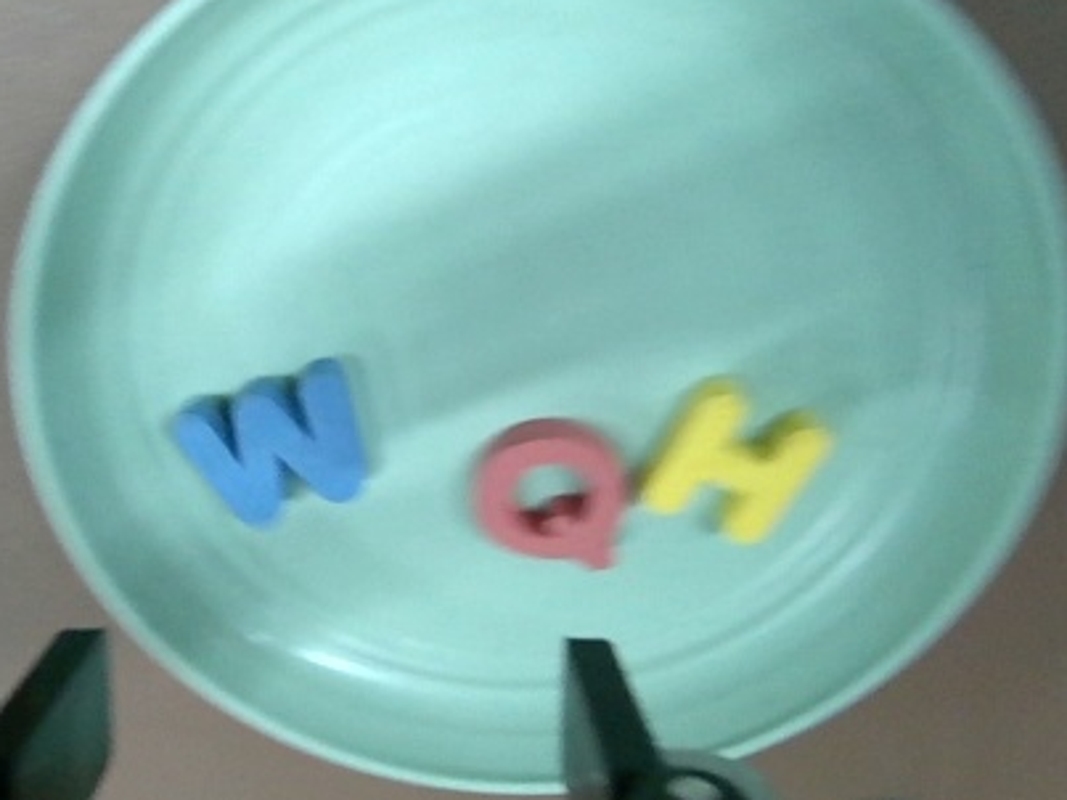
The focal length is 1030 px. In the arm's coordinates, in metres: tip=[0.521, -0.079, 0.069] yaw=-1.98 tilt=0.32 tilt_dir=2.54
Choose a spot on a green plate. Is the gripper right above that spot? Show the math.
Green plate: at (578, 139)
Going straight down, the gripper lands at: (371, 483)
Gap right in the image ≈ 0.041 m
Gap up in the image ≈ 0.077 m
Image right, in the arm's axes = (cos(yaw), sin(yaw)) = (cos(-1.98), sin(-1.98)) = (-0.398, -0.917)
Image up, in the arm's axes = (-sin(yaw), cos(yaw)) = (0.917, -0.398)
Move = gap right × image right + gap up × image up = 0.041 × (-0.398, -0.917) + 0.077 × (0.917, -0.398) = (0.054, -0.068) m
New position = tip + move = (0.521, -0.079) + (0.054, -0.068) = (0.575, -0.147) m
Distance to move = √(0.054² + (-0.068)²) = 0.087 m
Lined up (within 0.02 m)? 0.087 ≥ 0.02, so no
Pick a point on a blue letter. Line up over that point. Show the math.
Blue letter: at (276, 435)
Going straight down, the gripper lands at: (371, 483)
Gap right in the image ≈ -0.019 m
Gap up in the image ≈ 0.014 m
Image right, in the arm's axes = (cos(yaw), sin(yaw)) = (cos(-1.98), sin(-1.98)) = (-0.398, -0.917)
Image up, in the arm's axes = (-sin(yaw), cos(yaw)) = (0.917, -0.398)
Move = gap right × image right + gap up × image up = -0.019 × (-0.398, -0.917) + 0.014 × (0.917, -0.398) = (0.020, 0.012) m
New position = tip + move = (0.521, -0.079) + (0.020, 0.012) = (0.541, -0.067) m
Distance to move = √(0.020² + 0.012²) = 0.023 m
Lined up already (within 0.02 m)? 0.023 ≥ 0.02, so no
